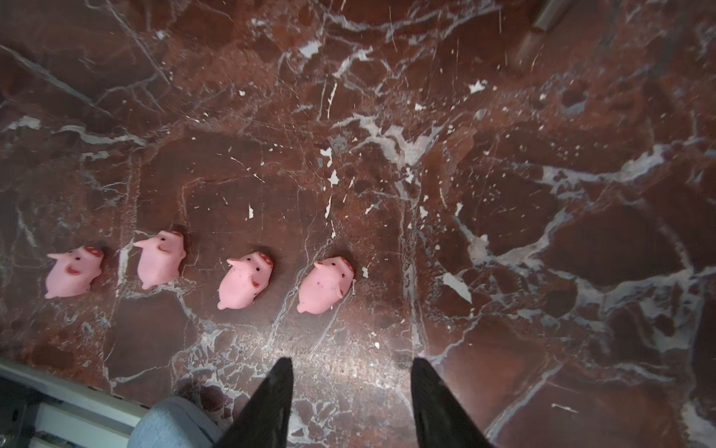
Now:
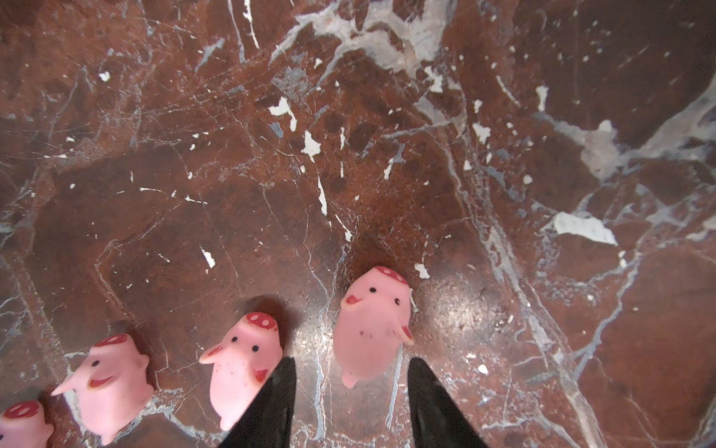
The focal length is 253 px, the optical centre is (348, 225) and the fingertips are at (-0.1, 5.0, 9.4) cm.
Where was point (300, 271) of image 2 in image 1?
[298, 242]
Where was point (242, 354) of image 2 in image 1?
[250, 268]
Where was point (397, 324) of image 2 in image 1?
[338, 287]
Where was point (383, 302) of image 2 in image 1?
[336, 272]
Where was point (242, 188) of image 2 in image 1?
[287, 183]
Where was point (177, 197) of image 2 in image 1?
[249, 171]
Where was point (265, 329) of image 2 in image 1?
[267, 263]
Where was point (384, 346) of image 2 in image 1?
[327, 294]
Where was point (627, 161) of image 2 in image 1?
[489, 260]
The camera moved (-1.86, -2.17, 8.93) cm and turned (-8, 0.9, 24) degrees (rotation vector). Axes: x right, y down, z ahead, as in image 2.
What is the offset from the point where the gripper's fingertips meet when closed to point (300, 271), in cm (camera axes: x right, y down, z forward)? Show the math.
Same point in image 1: (298, 242)
Lens distortion: small
Without the rotation = (298, 242) rotated by (8, -0.9, -24) degrees = (298, 227)
Disparity in y = 227 − 271 = -44 px
Pixels from centre = 227 − 225 = 2 px
Depth = (focal length × move down − pixels from centre × move ahead) ÷ disparity = (253 × (-2.17) − 2 × 8.93) ÷ (-44) = (-549.01 − 17.86) ÷ (-44) = -566.87 ÷ (-44) = 12.9 cm
Right of the camera ≈ -2.4 cm
Down from the camera ≈ 2.2 cm
Offset = (right, down, depth) − fingertips = (-2.4, 2.2, 12.9) − (-0.1, 5.0, 9.4) = (-2.3, -2.8, 3.5) cm
Between the fingers? no
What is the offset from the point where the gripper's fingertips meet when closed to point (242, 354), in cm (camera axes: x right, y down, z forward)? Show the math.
Same point in image 1: (250, 268)
Lens distortion: small
Without the rotation = (250, 268) rotated by (8, -0.9, -24) degrees = (266, 269)
Disparity in y = 269 − 354 = -85 px
Pixels from centre = 269 − 225 = 44 px
Depth = (focal length × move down − pixels from centre × move ahead) ÷ disparity = (253 × (-2.17) − 44 × 8.93) ÷ (-85) = (-549.01 − 392.92) ÷ (-85) = -941.93 ÷ (-85) = 11.1 cm
Right of the camera ≈ -4.6 cm
Down from the camera ≈ 5.3 cm
Offset = (right, down, depth) − fingertips = (-4.6, 5.3, 11.1) − (-0.1, 5.0, 9.4) = (-4.5, 0.3, 1.7) cm
Between the fingers? maybe
